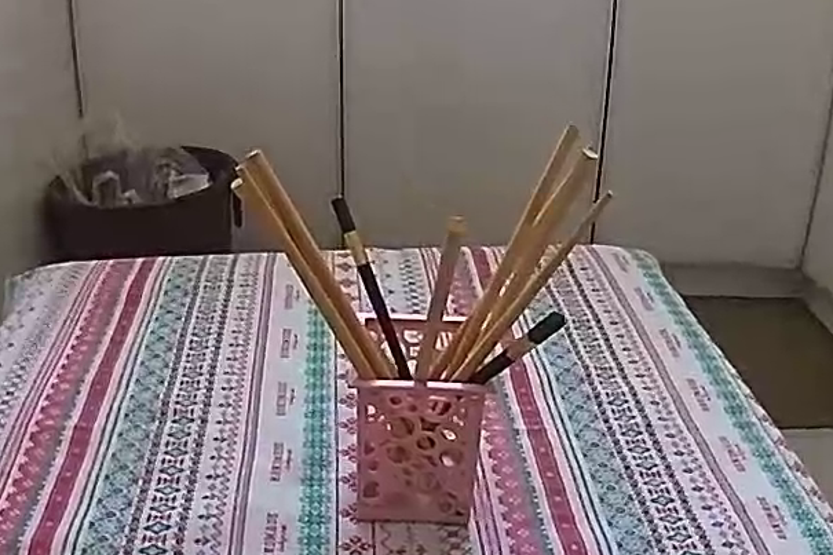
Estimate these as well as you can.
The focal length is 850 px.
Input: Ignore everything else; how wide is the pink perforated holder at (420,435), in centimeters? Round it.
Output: Roughly 7cm.
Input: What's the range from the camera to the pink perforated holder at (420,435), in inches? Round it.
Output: Somewhere near 18in.
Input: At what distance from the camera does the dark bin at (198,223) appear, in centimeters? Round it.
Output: About 105cm from the camera.
